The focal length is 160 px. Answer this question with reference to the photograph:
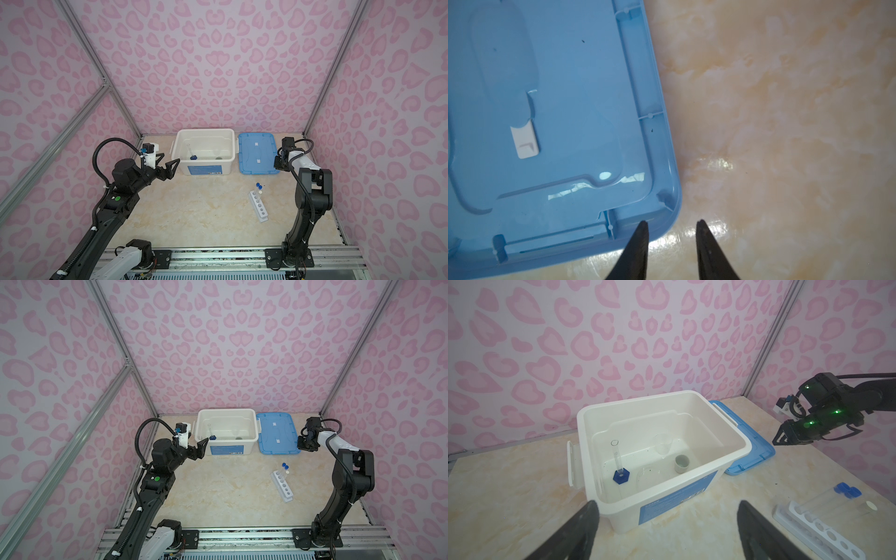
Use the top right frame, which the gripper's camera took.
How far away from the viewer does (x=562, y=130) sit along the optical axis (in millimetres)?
132

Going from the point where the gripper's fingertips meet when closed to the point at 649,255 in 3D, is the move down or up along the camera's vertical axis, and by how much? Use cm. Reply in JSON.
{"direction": "down", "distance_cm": 5.0}

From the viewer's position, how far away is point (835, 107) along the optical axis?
127mm

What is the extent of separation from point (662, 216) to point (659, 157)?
0.046 meters

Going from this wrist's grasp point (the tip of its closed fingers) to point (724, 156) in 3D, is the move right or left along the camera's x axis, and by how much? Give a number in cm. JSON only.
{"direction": "right", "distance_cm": 4.7}

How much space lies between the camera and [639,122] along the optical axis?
5.03 inches

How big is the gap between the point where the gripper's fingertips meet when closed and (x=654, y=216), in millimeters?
43

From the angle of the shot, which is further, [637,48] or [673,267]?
[673,267]

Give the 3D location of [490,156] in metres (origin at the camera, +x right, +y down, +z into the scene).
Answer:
(-0.159, 0.013, 0.138)

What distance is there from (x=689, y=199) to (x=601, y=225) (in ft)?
0.263

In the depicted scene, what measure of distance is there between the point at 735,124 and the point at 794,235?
0.107 m

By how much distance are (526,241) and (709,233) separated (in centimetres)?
16.7

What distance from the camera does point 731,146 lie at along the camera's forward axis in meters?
0.133

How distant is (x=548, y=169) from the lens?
136 millimetres

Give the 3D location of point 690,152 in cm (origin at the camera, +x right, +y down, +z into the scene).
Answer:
(1.7, 1.0, 13.5)

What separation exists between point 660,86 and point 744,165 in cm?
9.3

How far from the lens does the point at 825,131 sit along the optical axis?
129 mm

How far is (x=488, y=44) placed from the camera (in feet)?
0.422

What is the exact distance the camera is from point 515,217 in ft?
0.464

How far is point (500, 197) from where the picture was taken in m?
0.140

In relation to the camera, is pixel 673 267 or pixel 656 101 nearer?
pixel 656 101

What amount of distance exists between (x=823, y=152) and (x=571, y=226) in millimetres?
225

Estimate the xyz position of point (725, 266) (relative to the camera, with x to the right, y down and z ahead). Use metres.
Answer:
(0.021, 0.046, 0.061)

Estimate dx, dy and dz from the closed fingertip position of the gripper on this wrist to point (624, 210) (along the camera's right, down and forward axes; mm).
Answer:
(-39, 7, 42)
